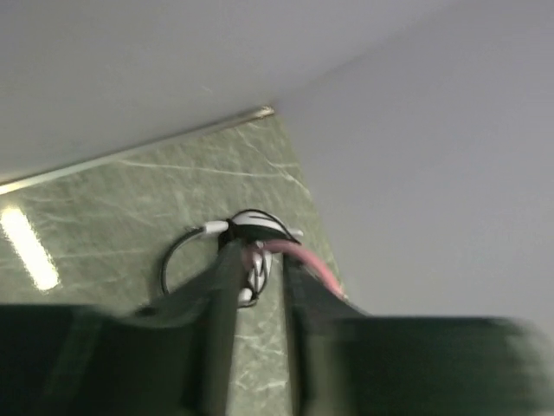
Of the surface at (x=169, y=375) and the surface at (x=48, y=48), nearest the camera position is the surface at (x=169, y=375).
The depth at the surface at (x=37, y=185) is 41 cm.
The camera sees the surface at (x=493, y=34) at a depth of 46 cm.
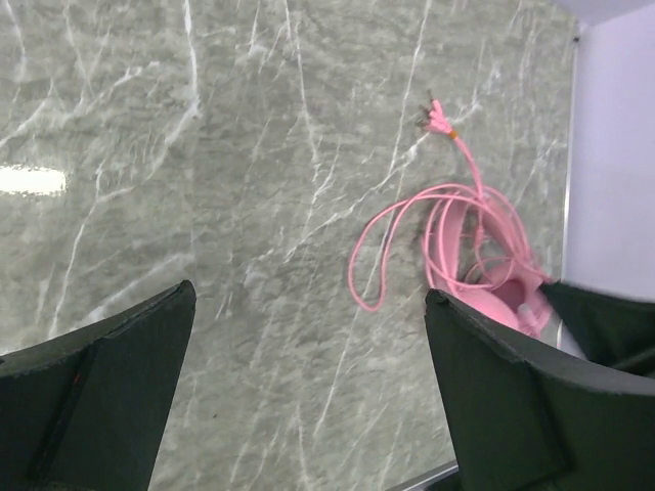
Of the surface at (x=636, y=323) and the surface at (x=120, y=391), nearest the camera position is the surface at (x=120, y=391).
The depth at the surface at (x=356, y=386) is 47 cm.
The camera sees the surface at (x=83, y=50) at a depth of 31 cm.
